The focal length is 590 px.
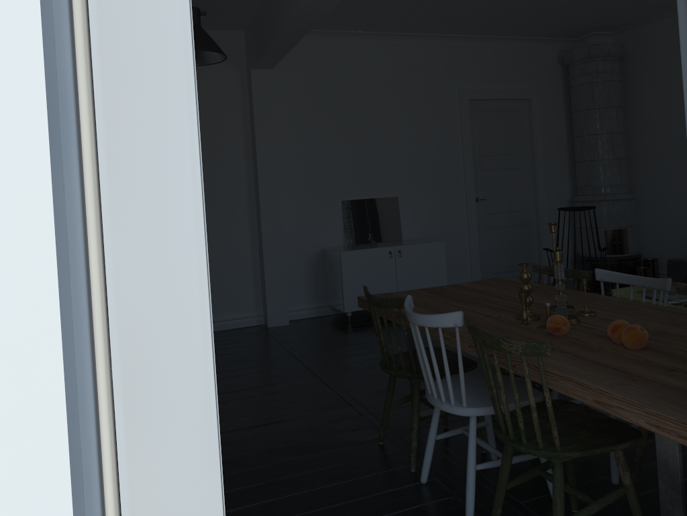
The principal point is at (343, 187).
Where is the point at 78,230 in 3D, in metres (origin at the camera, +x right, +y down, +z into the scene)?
(-0.11, 0.02, 0.25)

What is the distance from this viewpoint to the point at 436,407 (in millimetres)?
2470

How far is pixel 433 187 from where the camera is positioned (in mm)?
6986

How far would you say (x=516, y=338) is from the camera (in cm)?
232

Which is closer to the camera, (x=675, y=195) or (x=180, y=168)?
(x=180, y=168)

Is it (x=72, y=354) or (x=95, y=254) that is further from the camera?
(x=95, y=254)

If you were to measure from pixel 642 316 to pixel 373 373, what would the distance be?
2220mm

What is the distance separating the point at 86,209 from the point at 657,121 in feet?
25.5

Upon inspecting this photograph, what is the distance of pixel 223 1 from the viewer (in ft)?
17.3

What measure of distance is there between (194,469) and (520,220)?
7552 millimetres

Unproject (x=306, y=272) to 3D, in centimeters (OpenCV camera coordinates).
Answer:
(-40, 92, 641)

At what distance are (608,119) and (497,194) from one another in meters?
1.59

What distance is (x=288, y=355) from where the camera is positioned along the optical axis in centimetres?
494

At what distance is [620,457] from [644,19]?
6.19 metres

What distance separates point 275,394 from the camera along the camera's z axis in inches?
157

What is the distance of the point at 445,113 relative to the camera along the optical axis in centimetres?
708

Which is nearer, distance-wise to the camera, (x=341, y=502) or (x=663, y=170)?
(x=341, y=502)

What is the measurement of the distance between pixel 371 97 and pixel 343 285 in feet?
7.17

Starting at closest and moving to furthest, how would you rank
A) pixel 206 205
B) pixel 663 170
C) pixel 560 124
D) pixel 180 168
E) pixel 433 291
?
pixel 180 168 < pixel 433 291 < pixel 206 205 < pixel 663 170 < pixel 560 124

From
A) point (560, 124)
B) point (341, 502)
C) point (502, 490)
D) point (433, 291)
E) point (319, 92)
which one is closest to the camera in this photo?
point (502, 490)

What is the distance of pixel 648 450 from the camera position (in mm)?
2830

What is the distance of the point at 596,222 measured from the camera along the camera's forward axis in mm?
6179

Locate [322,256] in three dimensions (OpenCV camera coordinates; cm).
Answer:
(-23, 76, 648)
